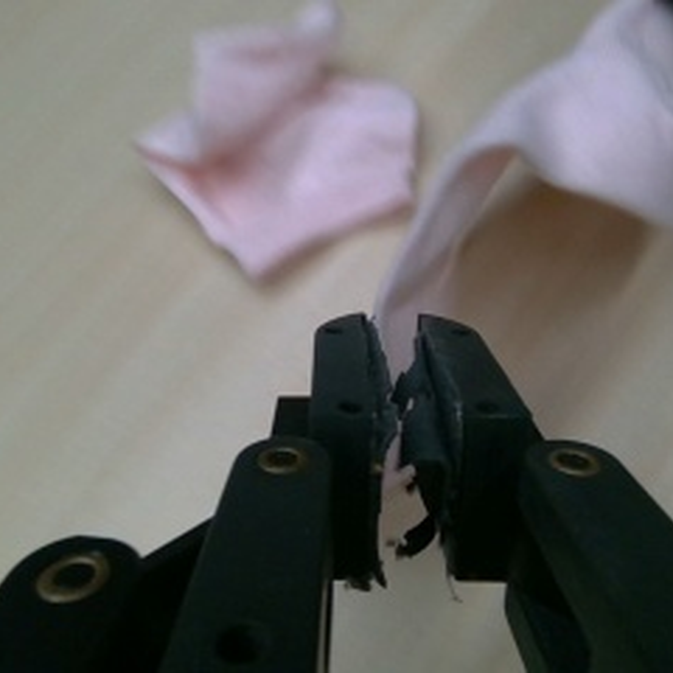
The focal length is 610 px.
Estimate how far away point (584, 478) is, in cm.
7.0
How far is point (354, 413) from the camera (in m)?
0.081
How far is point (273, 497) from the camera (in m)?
0.067
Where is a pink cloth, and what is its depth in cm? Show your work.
Position in the image: (284, 161)
Edges: (170, 184), (382, 82)
Apparent span = √((382 − 170)² + (184 − 82)²) = 235 px
Physical span ≈ 8.7 cm
Depth = focal length × physical span ÷ apparent span = 610 × 8.7 ÷ 235 = 22.6 cm
